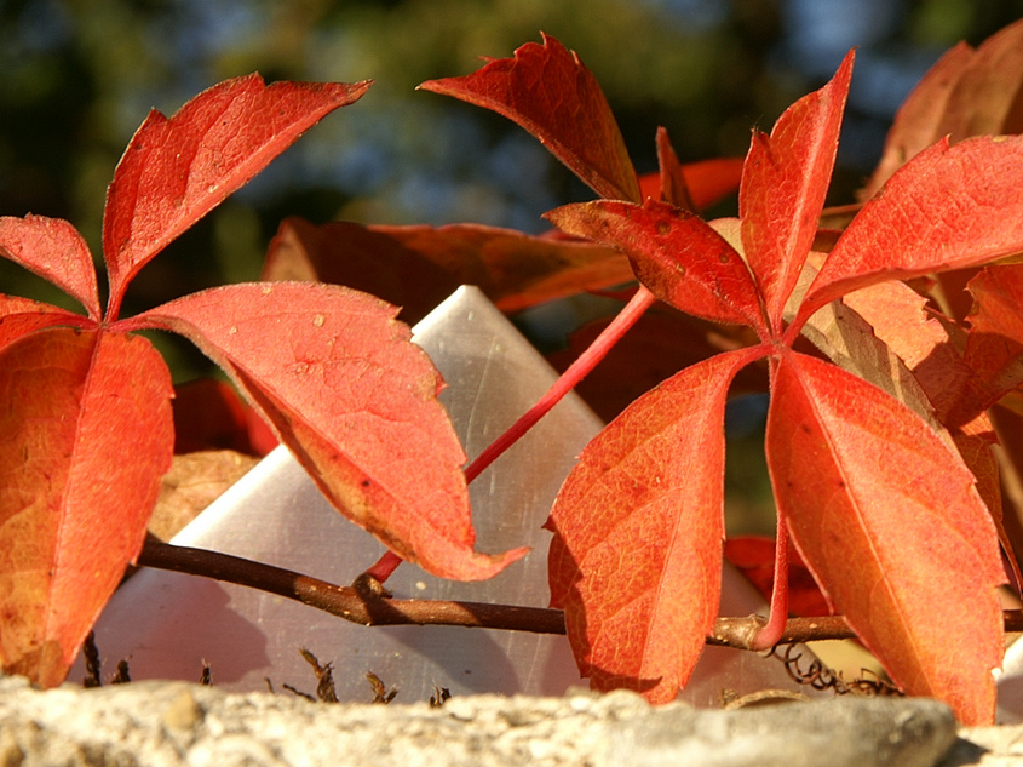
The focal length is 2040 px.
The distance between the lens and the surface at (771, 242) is 323 millimeters.
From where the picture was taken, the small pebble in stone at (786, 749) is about 292 millimeters away.
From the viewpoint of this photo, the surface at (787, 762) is 291 millimeters away.
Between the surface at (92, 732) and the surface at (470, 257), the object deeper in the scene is the surface at (470, 257).
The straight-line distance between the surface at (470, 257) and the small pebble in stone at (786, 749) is 170 millimeters.
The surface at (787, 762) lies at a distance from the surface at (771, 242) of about 82 millimeters.
